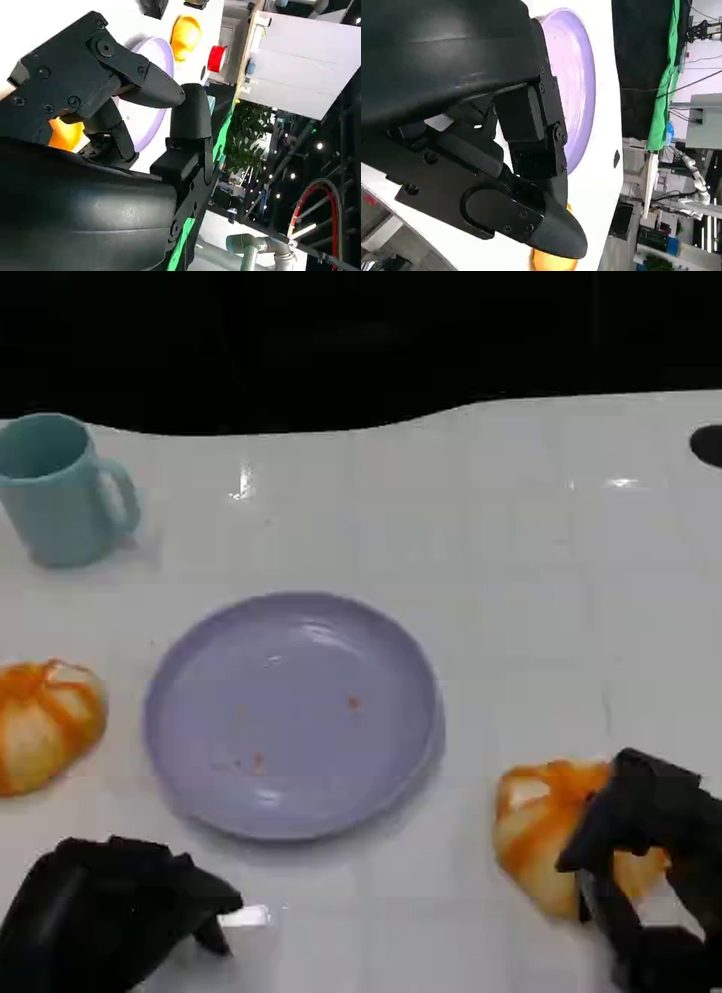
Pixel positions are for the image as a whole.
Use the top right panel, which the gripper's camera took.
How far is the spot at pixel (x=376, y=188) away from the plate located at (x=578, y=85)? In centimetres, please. My estimate is 27 cm.
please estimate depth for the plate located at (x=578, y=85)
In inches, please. The plate located at (x=578, y=85) sits about 13 in away.
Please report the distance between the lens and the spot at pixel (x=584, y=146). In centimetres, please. 35 cm.
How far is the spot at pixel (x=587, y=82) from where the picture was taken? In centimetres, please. The depth is 34 cm.
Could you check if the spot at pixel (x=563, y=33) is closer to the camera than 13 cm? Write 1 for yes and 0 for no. 0
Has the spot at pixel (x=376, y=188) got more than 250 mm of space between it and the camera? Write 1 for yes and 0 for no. 0
